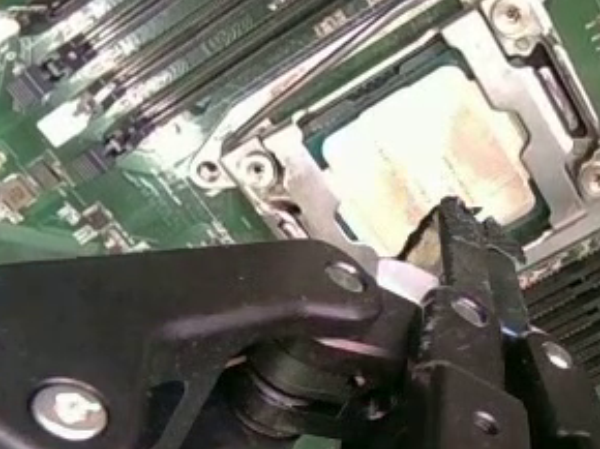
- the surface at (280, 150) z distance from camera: 20cm
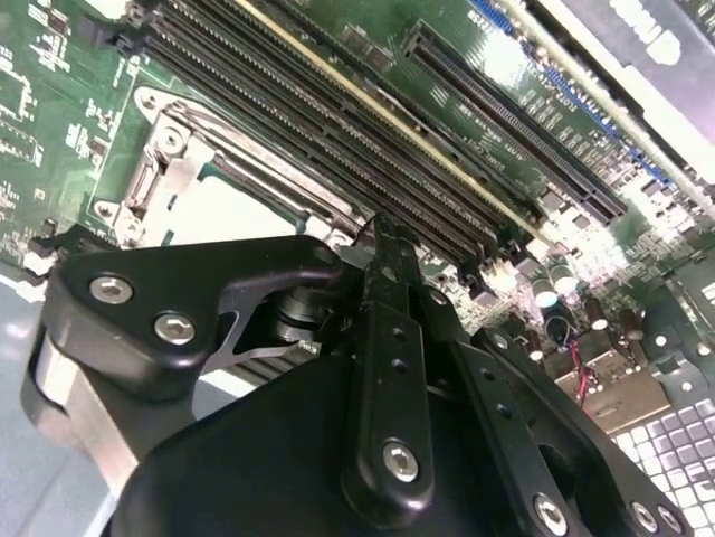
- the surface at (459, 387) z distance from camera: 9cm
